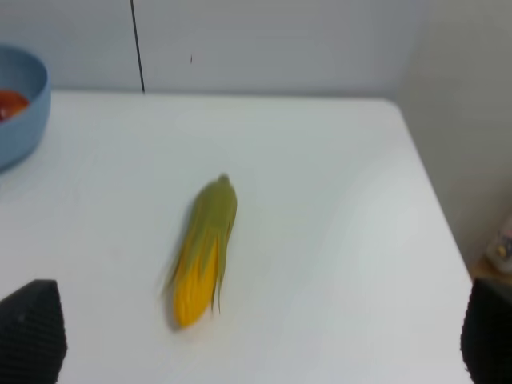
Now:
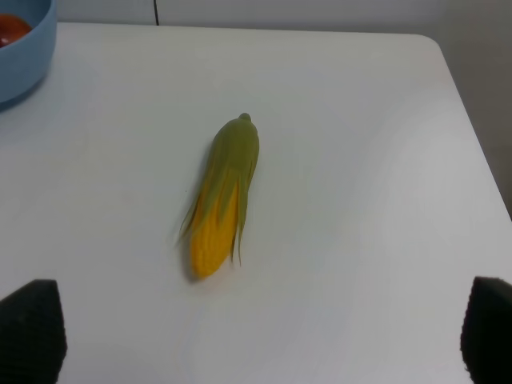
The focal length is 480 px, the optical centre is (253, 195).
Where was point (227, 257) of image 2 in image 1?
[208, 307]
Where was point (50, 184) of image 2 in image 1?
[43, 243]
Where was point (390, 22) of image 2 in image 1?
[352, 89]
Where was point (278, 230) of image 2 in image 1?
[254, 281]
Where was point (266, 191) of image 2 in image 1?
[243, 245]
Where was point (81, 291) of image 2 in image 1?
[72, 343]
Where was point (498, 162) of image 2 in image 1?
[461, 210]
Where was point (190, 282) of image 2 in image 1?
[173, 331]
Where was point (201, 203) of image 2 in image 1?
[183, 258]
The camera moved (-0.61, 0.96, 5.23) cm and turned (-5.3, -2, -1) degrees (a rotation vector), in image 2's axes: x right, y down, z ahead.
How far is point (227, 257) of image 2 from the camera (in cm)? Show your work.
Same point in image 1: (208, 307)
Lens distortion: small
Without the rotation = (208, 307) rotated by (5.3, 2, 1) degrees = (224, 260)
Parallax in x = 224 - 227 = -3 px, too small to triangulate
Depth by eye ≈ 44.3 cm
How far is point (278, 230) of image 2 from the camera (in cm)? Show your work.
Same point in image 1: (254, 281)
Lens distortion: small
Without the rotation = (254, 281) rotated by (5.3, 2, 1) degrees = (270, 236)
Parallax in x = 270 - 278 = -8 px, too small to triangulate
Depth by eye ≈ 46.3 cm
